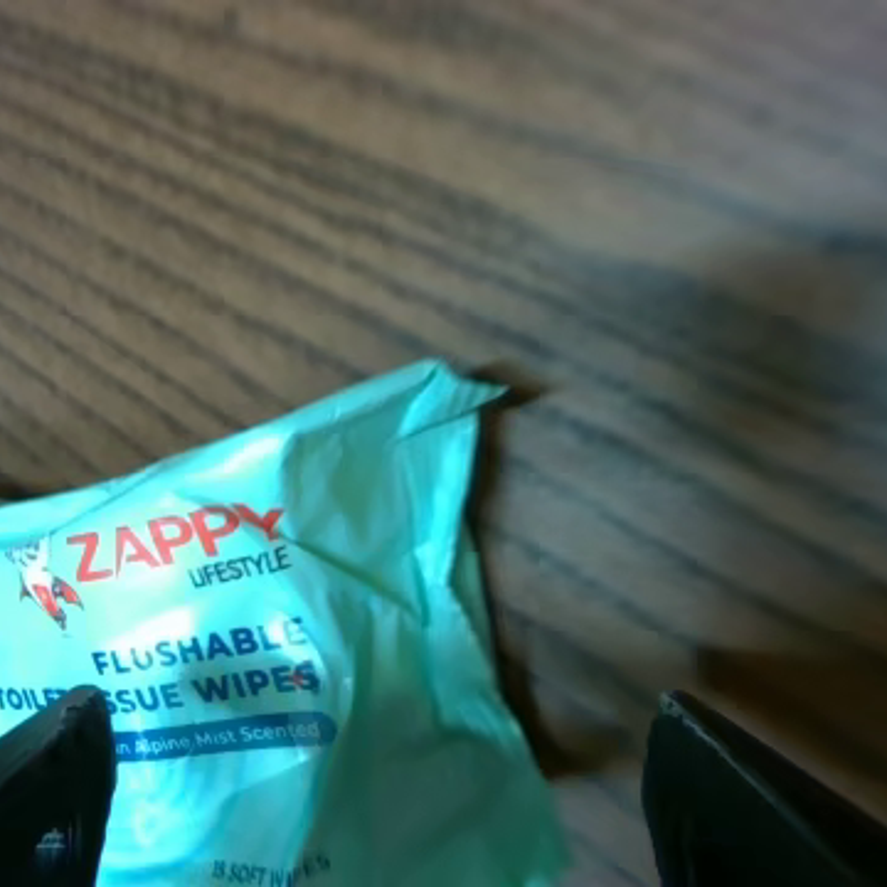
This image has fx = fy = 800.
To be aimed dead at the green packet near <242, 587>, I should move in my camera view up.
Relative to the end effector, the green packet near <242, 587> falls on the left.
